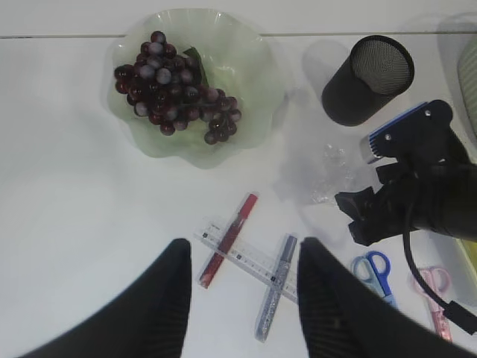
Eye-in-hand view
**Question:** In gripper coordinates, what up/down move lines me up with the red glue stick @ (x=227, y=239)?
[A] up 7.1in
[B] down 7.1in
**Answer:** B

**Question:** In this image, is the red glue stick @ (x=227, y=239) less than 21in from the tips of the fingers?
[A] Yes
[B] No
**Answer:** A

